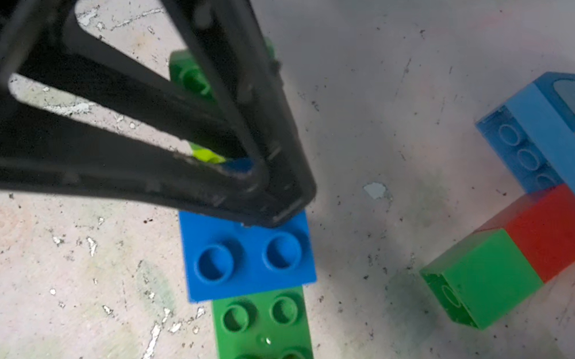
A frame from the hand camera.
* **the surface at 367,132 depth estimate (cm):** 25
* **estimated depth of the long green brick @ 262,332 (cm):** 11
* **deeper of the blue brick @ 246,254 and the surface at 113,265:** surface at 113,265
